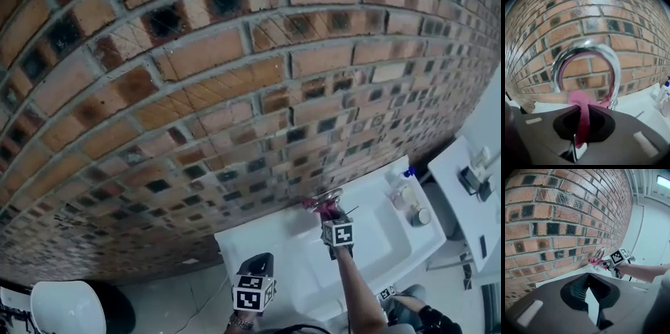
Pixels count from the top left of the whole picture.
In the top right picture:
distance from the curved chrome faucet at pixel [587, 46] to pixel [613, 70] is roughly 59 mm
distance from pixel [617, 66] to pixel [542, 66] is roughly 245 mm
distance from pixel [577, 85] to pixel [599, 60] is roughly 117 mm
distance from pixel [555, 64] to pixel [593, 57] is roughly 114 mm
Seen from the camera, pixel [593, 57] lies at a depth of 140 mm.
